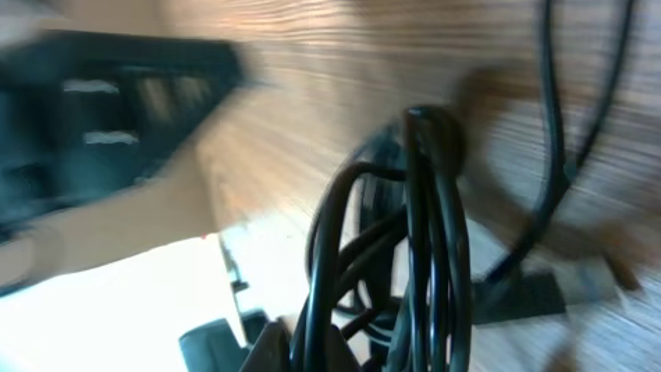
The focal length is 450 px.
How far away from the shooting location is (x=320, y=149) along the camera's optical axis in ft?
0.909

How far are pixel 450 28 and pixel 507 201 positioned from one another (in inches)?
2.30

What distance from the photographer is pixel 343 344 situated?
0.081 m

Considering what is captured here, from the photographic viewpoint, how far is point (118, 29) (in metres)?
0.728

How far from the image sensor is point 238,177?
0.545m

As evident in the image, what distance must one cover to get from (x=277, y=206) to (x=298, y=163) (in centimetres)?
10.3

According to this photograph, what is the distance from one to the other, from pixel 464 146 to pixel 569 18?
0.186 feet

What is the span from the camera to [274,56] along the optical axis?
30.2 centimetres

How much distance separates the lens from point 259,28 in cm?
31.2

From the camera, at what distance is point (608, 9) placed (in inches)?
3.98

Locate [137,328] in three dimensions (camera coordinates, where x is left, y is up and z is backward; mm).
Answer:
(1168, -856, -2660)

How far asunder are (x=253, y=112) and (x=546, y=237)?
0.300m

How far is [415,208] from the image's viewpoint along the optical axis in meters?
0.140

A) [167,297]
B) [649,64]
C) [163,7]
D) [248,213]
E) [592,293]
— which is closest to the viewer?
[649,64]

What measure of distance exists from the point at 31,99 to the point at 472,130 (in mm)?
152

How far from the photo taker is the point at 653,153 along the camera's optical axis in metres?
0.102

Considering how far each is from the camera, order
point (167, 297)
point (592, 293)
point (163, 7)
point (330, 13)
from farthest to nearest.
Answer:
point (167, 297) > point (163, 7) > point (330, 13) > point (592, 293)

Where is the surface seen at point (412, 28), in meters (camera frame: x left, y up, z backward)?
(-0.029, 0.057, -0.163)

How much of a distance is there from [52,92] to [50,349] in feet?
9.584

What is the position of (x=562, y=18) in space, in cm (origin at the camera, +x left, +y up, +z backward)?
(-5.6, 4.0, -11.1)

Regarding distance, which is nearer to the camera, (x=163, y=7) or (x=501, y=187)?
(x=501, y=187)

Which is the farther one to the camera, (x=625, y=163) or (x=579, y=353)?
(x=579, y=353)
